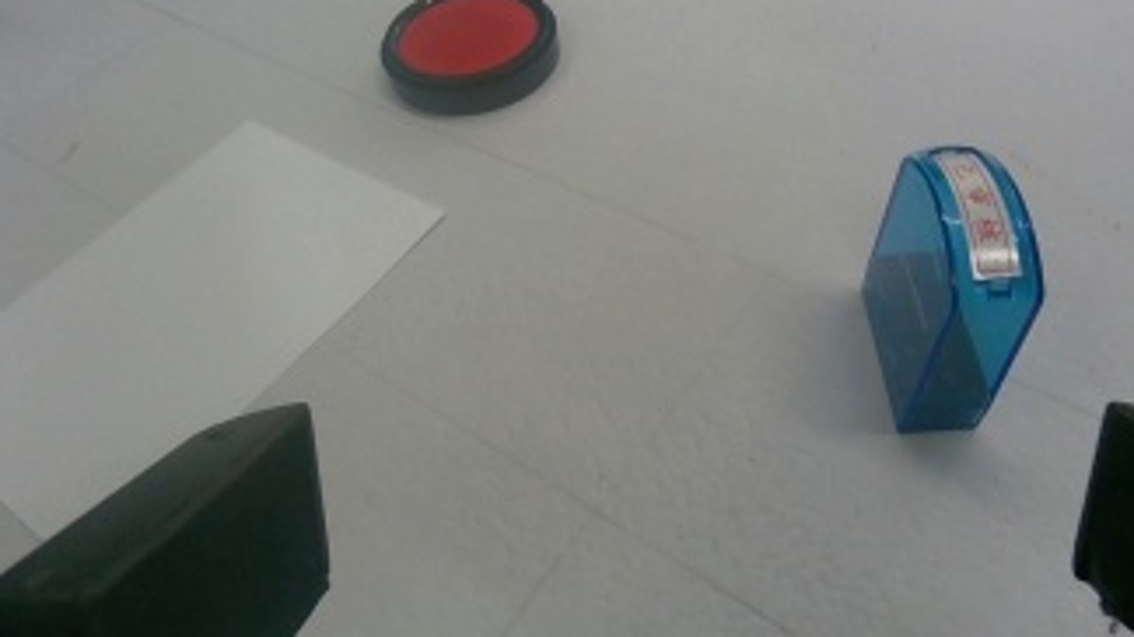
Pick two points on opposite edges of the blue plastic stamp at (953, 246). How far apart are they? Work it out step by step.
Real span ≈ 6.9 cm
Edges: (953, 148), (953, 428)
Apparent span = 428 - 148 = 280 px
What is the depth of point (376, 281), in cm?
24.5
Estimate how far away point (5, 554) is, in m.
0.205
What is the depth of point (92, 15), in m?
0.349
